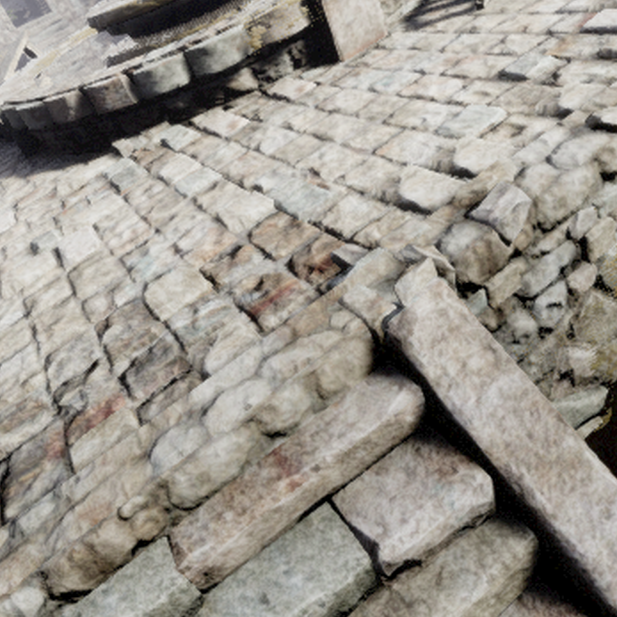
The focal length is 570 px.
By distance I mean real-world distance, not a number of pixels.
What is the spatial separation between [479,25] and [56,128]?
422cm

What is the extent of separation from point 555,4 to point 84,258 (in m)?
4.04

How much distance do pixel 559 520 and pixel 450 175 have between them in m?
1.65

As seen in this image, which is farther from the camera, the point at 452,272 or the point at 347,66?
the point at 347,66

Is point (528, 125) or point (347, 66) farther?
point (347, 66)

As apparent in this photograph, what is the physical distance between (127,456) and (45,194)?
12.5 ft

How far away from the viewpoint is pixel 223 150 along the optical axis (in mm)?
4443

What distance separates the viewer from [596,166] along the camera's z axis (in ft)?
9.07

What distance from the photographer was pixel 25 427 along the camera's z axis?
2701 mm

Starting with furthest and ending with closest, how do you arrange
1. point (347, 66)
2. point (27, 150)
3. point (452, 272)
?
point (27, 150), point (347, 66), point (452, 272)

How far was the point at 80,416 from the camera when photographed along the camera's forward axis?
8.66ft

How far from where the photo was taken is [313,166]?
3.72m

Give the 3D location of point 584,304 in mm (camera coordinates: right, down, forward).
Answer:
(1320, -55, 3121)

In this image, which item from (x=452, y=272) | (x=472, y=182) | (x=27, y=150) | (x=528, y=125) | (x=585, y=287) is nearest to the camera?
(x=452, y=272)

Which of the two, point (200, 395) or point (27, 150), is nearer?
point (200, 395)

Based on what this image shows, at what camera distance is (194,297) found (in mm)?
3027

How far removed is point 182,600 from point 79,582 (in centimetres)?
37

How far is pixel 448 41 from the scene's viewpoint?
14.9ft

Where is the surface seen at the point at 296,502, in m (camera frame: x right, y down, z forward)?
(-0.07, 0.69, 2.27)

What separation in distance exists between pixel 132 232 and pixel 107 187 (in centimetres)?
108

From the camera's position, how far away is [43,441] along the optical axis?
2593 mm

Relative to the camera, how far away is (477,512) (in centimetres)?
236

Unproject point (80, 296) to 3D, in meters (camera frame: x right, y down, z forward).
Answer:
(-1.44, -0.08, 3.45)
